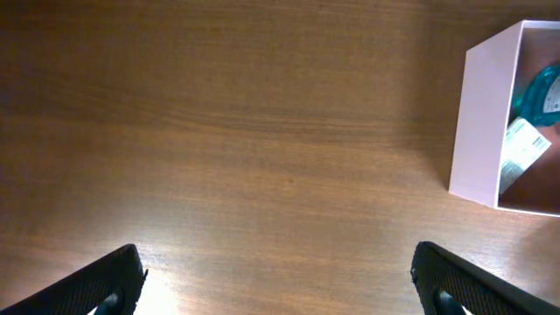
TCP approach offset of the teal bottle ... 26.0 cm.
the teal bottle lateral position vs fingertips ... Right: 30.9 cm.
